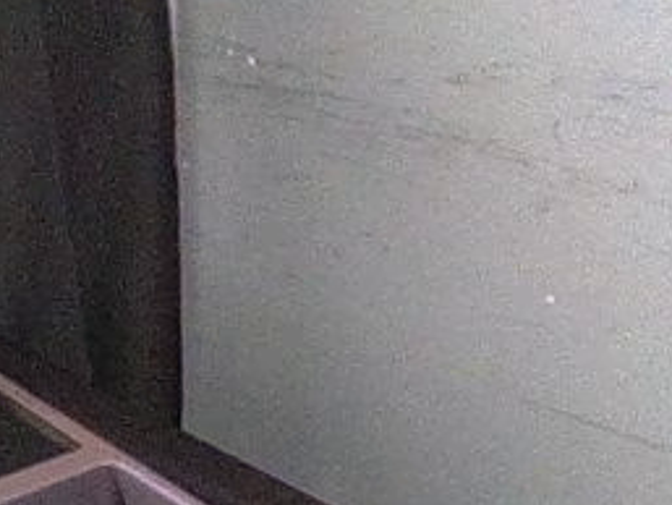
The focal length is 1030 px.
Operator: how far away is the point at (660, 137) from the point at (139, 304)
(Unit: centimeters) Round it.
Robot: 53cm
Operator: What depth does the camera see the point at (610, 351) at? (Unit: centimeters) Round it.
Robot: 78cm
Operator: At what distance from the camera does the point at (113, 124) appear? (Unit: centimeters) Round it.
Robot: 97cm
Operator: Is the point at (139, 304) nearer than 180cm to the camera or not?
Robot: yep
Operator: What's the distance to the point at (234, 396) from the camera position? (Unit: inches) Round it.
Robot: 41in
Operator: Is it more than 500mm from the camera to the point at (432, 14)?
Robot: yep
